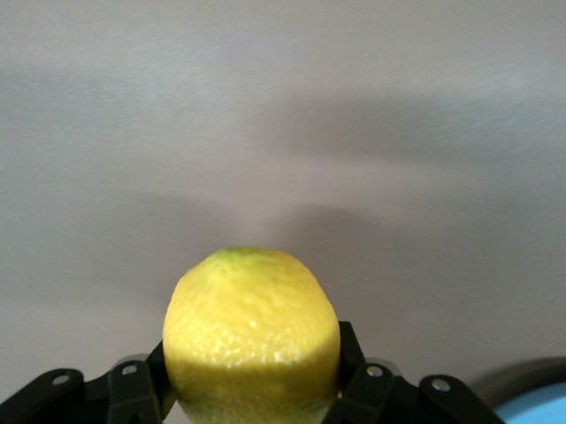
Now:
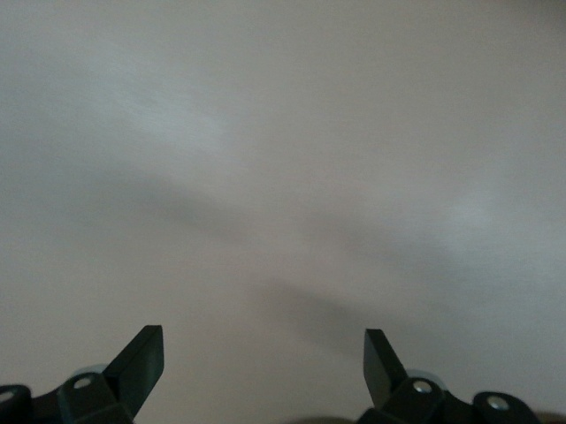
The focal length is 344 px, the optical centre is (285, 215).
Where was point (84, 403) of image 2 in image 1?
on the gripper
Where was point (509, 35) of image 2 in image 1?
out of view
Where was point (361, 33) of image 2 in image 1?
out of view
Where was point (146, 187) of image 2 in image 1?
[162, 125]
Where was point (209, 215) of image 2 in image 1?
[271, 136]
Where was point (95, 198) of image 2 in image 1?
[96, 168]
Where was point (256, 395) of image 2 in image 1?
[412, 363]
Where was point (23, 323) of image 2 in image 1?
[82, 360]
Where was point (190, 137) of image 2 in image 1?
[199, 13]
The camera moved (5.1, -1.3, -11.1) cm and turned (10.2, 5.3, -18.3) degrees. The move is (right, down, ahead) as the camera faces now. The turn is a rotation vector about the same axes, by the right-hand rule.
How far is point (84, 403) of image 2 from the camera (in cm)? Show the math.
In image 1: it moves with the camera, so can't triangulate
Depth ≈ 9.4 cm
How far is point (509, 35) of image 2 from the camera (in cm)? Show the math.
In image 1: out of view, so can't triangulate
Depth ≈ 27.9 cm
